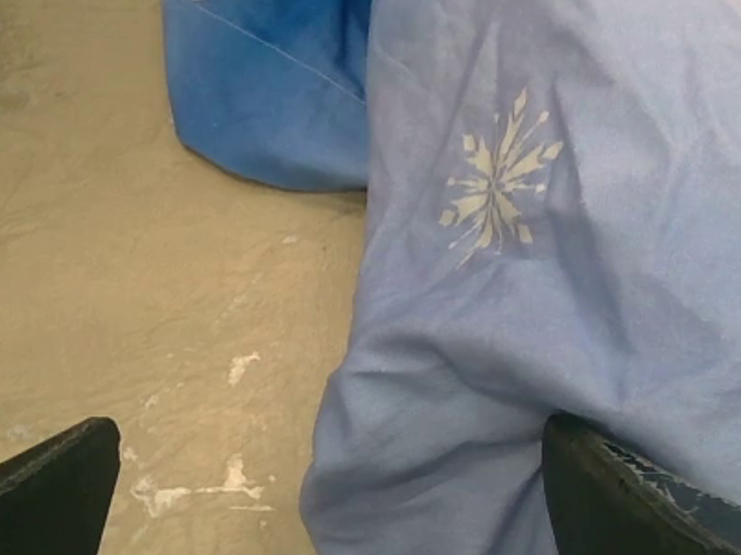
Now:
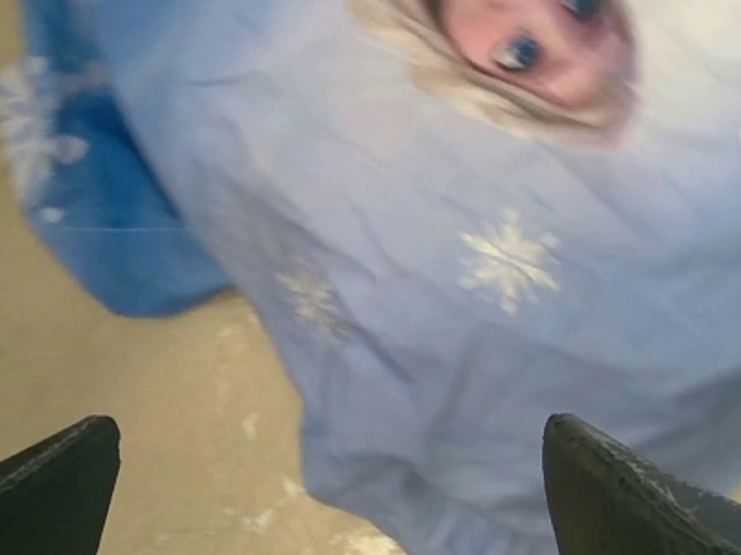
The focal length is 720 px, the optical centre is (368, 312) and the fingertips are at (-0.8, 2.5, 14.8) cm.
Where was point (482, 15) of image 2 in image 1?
out of view
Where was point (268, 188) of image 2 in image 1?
out of view
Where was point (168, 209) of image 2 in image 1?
[339, 56]
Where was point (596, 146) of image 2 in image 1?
out of view
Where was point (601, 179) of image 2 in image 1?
out of view
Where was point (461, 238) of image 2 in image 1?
out of view
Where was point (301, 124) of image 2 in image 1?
out of view
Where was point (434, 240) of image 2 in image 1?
out of view
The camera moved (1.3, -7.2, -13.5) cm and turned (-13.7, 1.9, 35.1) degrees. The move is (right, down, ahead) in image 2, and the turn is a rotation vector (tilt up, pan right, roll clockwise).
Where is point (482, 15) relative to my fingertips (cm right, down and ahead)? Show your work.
In image 1: out of view, so can't triangulate
Depth by eye ≈ 26.6 cm
Right of the camera = (x − centre x) × depth ÷ focal length = (482 − 368) × 26.6 ÷ 720 = 4.2 cm
Down from the camera = (y − centre y) × depth ÷ focal length = (15 − 312) × 26.6 ÷ 720 = -11.0 cm
Offset = (right, down, depth) − fingertips = (4.2, -11.0, 26.6) − (-0.8, 2.5, 14.8) = (5.0, -13.5, 11.8) cm
Between the fingers? no
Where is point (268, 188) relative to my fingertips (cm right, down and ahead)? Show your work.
In image 1: out of view, so can't triangulate
Depth by eye ≈ 27.3 cm
Right of the camera = (x − centre x) × depth ÷ focal length = (268 − 368) × 27.3 ÷ 720 = -3.8 cm
Down from the camera = (y − centre y) × depth ÷ focal length = (188 − 312) × 27.3 ÷ 720 = -4.7 cm
Offset = (right, down, depth) − fingertips = (-3.8, -4.7, 27.3) − (-0.8, 2.5, 14.8) = (-3.0, -7.2, 12.5) cm
Between the fingers? no
